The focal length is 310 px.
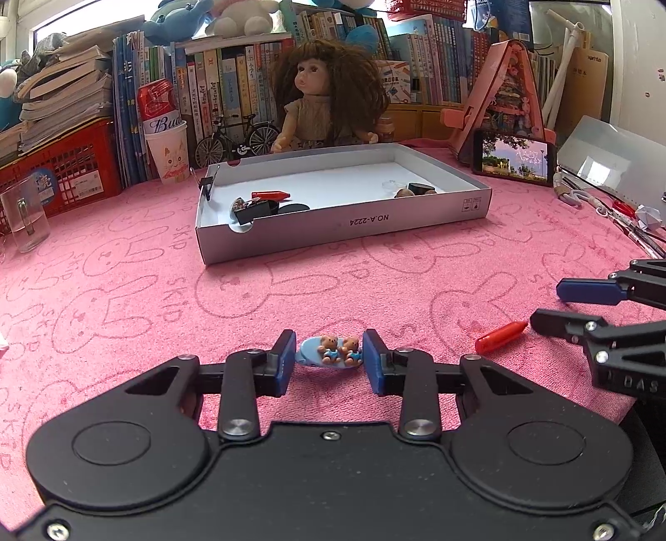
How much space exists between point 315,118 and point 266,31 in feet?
0.770

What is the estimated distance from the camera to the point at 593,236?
0.289 meters

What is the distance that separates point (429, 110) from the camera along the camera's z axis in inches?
24.11

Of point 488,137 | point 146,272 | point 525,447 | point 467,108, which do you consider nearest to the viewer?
point 525,447

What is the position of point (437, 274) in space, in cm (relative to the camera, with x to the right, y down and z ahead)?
(8.4, 1.0, 23.7)

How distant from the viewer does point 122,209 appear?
0.397 m

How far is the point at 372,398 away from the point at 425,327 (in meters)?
0.063

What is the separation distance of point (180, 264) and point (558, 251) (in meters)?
0.371

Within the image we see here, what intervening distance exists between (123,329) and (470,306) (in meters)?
0.252

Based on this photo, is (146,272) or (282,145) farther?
(282,145)

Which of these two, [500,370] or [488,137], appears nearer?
[500,370]

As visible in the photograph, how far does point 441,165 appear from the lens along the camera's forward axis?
15.24 inches

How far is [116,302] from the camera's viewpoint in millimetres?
210

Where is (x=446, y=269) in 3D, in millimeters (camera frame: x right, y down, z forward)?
(94, 6, 242)

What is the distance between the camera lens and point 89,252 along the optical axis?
28.4 centimetres

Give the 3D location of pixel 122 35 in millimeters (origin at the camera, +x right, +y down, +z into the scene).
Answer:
(-395, -428, 362)

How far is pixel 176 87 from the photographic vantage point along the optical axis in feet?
1.518

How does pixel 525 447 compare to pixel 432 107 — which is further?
pixel 432 107

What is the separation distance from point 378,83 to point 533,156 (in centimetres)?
29.6

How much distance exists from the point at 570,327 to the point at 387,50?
68.1 centimetres

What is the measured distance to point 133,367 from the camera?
158 millimetres

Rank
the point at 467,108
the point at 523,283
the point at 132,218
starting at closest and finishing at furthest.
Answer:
the point at 523,283 < the point at 132,218 < the point at 467,108

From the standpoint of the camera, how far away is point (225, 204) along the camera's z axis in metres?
0.359
